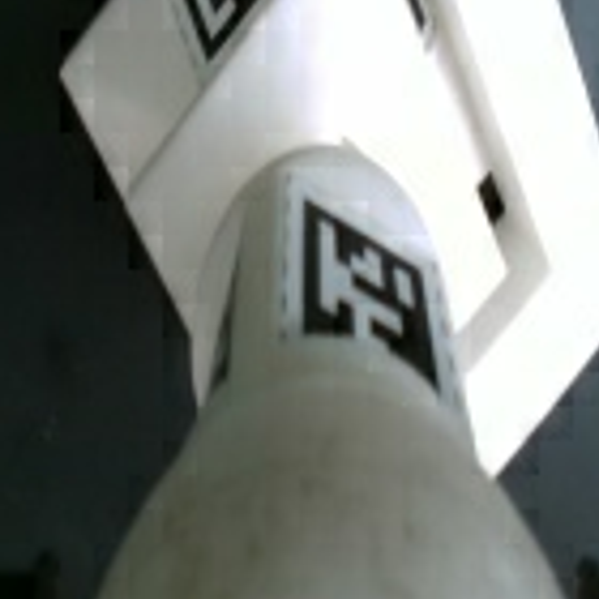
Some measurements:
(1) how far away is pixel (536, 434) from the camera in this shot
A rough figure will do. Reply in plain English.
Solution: Depth: 23 cm.
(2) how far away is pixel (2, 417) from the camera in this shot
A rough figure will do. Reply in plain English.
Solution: Depth: 20 cm.
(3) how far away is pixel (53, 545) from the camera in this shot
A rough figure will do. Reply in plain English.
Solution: Depth: 21 cm.
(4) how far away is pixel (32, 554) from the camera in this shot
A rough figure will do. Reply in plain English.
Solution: Depth: 21 cm.
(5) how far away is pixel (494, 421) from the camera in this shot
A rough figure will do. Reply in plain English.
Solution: Depth: 19 cm.
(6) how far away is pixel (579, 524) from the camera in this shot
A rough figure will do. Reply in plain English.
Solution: Depth: 24 cm.
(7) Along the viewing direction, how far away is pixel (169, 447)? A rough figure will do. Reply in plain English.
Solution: 21 cm, roughly.
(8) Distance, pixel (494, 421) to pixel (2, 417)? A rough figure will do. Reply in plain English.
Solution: Best guess: 14 cm.
